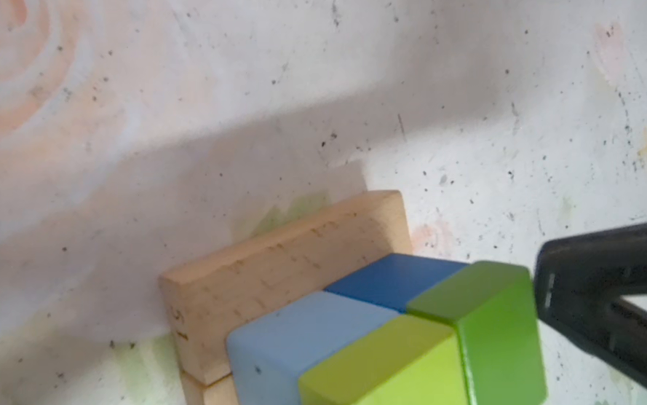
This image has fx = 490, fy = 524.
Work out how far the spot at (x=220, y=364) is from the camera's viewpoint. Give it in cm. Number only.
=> 11.6
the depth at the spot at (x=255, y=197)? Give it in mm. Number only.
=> 137
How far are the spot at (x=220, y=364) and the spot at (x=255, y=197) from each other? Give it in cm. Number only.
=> 4.4
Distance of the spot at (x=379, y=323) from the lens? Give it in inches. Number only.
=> 4.2
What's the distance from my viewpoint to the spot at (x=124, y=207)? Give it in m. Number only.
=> 0.115
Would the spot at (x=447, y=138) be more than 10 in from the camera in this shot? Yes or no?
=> No
